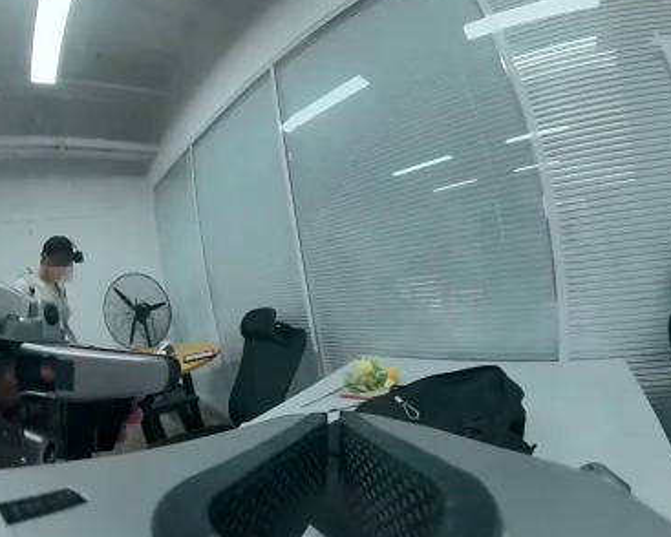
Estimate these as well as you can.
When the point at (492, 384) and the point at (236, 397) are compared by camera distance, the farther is the point at (236, 397).
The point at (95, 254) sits 2.3 m from the camera.
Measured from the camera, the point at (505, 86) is 0.7 m away.
